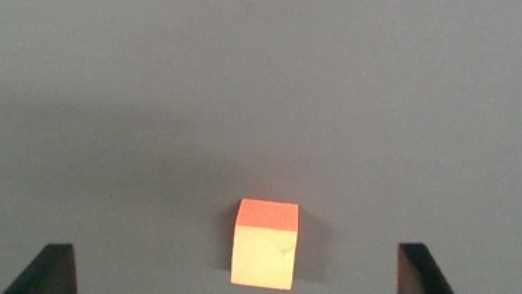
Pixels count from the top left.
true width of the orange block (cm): 5.8
